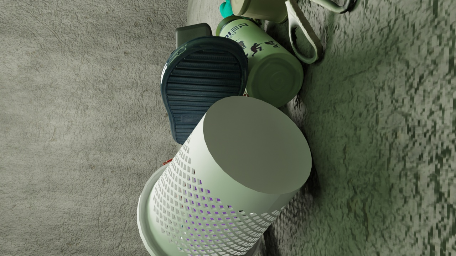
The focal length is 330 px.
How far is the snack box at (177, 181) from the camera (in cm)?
84.8
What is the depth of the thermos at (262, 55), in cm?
49.9
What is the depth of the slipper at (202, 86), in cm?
45.7
